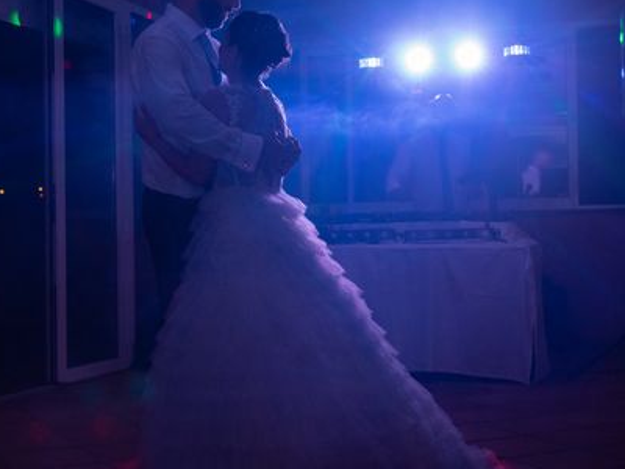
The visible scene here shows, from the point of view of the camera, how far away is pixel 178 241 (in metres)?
2.34

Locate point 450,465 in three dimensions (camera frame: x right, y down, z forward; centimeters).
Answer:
(39, 65, 254)

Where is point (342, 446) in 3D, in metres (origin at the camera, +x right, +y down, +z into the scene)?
(0.07, 0.51, 2.18)

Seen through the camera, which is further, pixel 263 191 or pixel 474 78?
pixel 474 78

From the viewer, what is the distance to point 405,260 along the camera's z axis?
199 inches

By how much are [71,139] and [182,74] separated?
13.2ft

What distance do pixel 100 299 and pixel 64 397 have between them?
155 centimetres

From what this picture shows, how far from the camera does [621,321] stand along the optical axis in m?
6.93

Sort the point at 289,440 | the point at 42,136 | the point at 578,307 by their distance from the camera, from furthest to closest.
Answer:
the point at 578,307 > the point at 42,136 > the point at 289,440

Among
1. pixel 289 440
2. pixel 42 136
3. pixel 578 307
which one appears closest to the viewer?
pixel 289 440

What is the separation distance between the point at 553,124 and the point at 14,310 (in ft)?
15.0

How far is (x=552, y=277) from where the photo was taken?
6.97 m

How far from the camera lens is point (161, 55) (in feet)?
7.46

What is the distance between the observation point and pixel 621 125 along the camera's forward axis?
23.3 feet

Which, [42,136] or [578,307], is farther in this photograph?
[578,307]

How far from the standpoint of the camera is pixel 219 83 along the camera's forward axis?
8.07 feet

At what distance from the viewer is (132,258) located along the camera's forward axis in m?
6.12

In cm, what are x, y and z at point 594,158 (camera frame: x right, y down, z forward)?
(223, -60, 713)

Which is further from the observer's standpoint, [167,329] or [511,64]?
[511,64]

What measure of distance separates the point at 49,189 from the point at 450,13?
3.81 meters

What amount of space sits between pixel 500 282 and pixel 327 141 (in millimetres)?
3149

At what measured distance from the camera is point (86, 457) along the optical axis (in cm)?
343

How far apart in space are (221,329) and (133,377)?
3495 mm
